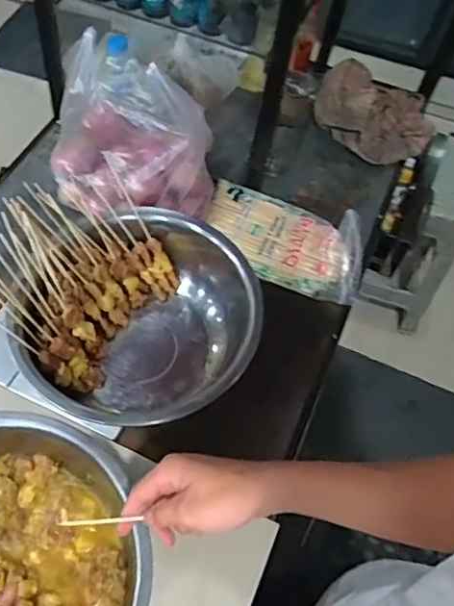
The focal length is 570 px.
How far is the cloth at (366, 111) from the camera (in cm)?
105.9
